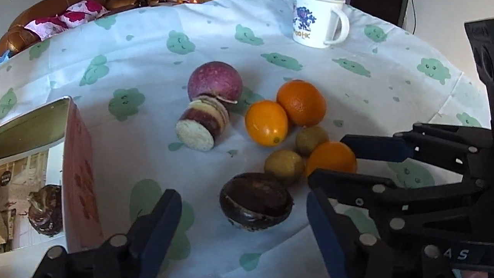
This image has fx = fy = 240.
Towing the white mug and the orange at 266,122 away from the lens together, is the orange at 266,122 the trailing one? yes
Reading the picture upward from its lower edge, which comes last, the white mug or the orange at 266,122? the white mug
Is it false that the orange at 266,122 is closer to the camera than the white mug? no
